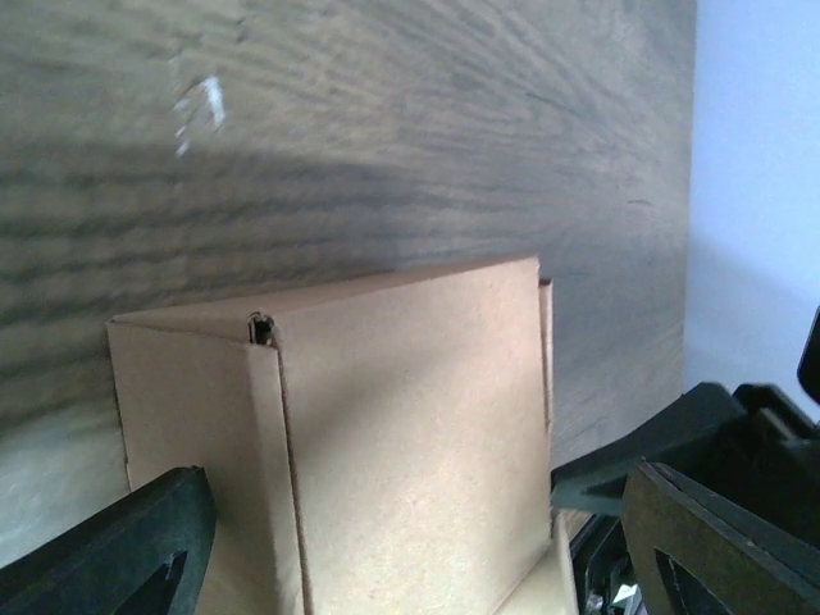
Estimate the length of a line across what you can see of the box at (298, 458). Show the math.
Real span ≈ 12.3 cm
Edges: (130, 477), (549, 430)
Apparent span = √((549 - 130)² + (477 - 430)²) = 422 px
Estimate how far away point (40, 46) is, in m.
0.106
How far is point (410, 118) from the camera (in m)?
0.199
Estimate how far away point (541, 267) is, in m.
0.300
